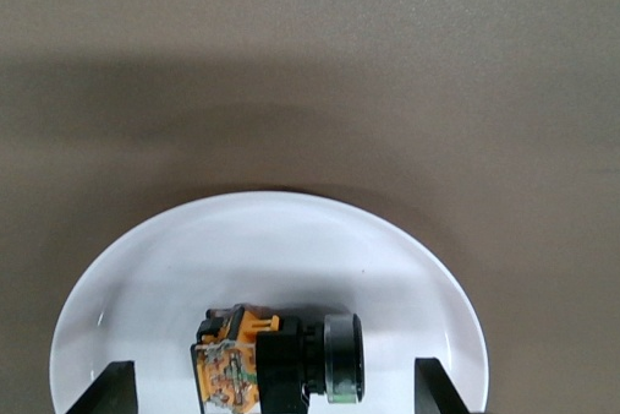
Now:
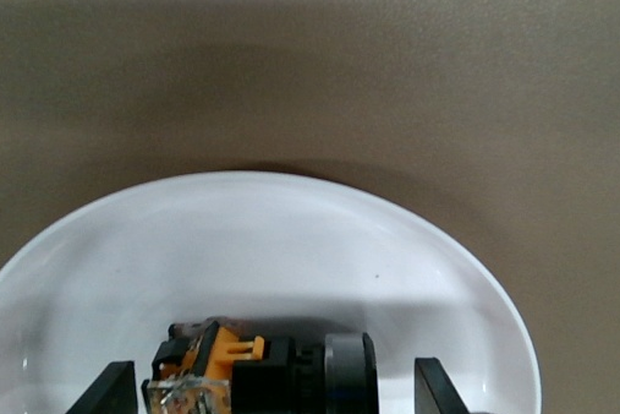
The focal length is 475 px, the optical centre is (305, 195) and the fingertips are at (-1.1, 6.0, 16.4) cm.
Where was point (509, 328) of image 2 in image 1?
[463, 312]
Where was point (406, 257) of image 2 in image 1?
[385, 257]
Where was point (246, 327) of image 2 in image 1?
[264, 311]
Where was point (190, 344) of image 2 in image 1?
[223, 323]
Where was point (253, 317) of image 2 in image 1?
[270, 303]
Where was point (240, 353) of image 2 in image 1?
[261, 327]
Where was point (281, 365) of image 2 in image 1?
[292, 334]
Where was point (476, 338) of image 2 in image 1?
[438, 316]
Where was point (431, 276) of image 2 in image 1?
[403, 271]
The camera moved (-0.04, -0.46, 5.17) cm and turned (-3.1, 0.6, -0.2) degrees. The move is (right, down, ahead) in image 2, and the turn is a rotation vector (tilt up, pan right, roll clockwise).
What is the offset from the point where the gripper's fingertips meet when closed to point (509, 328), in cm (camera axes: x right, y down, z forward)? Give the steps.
In image 1: (463, 312)
Lens distortion: small
With the camera's turn undone = (463, 312) rotated by (3.1, -0.6, 0.2) degrees = (455, 285)
Disparity in x = 455 − 509 = -54 px
Pixels from centre = 455 − 305 = 150 px
Depth = (focal length × move right − pixels from centre × move ahead) / disparity = (475 × (-0.04) − 150 × 5.17) / (-54) = (-19 − 775.5) / (-54) = -794.5 / (-54) = 14.7 cm
Right of the camera = (x − centre x) × depth / focal length = (509 − 305) × 14.7 / 475 = 6.3 cm
Down from the camera = (y − centre y) × depth / focal length = (328 − 195) × 14.7 / 475 = 4.1 cm
From the fingertips = (right, down, depth) − fingertips = (6.3, 4.1, 14.7) − (-1.1, 6.0, 16.4) = (7.4, -1.9, -1.7) cm
Between the fingers? no
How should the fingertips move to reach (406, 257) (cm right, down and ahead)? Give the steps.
In image 1: (385, 257)
Lens distortion: small
With the camera's turn undone = (385, 257) rotated by (3.1, -0.6, 0.2) degrees = (379, 231)
Disparity in x = 379 − 406 = -27 px
Pixels from centre = 379 − 305 = 74 px
Depth = (focal length × move right − pixels from centre × move ahead) / disparity = (475 × (-0.04) − 74 × 5.17) / (-27) = (-19 − 382.58) / (-27) = -401.58 / (-27) = 14.9 cm
Right of the camera = (x − centre x) × depth / focal length = (406 − 305) × 14.9 / 475 = 3.2 cm
Down from the camera = (y − centre y) × depth / focal length = (257 − 195) × 14.9 / 475 = 1.9 cm
From the fingertips = (right, down, depth) − fingertips = (3.2, 1.9, 14.9) − (-1.1, 6.0, 16.4) = (4.3, -4.1, -1.5) cm
Between the fingers? no
